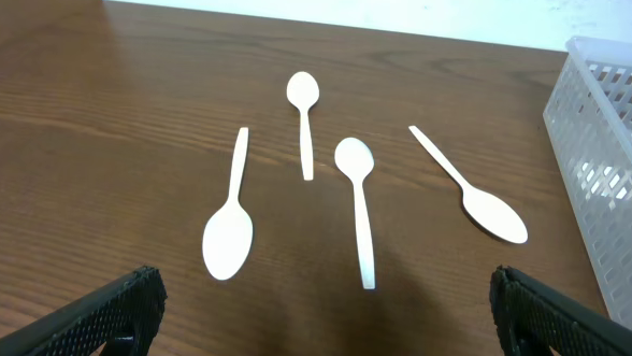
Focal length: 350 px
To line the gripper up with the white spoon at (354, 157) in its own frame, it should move 3.0 cm to the right and 7.4 cm down.
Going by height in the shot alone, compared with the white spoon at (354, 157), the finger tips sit lower.
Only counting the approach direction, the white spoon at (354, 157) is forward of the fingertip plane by 23.9 cm.
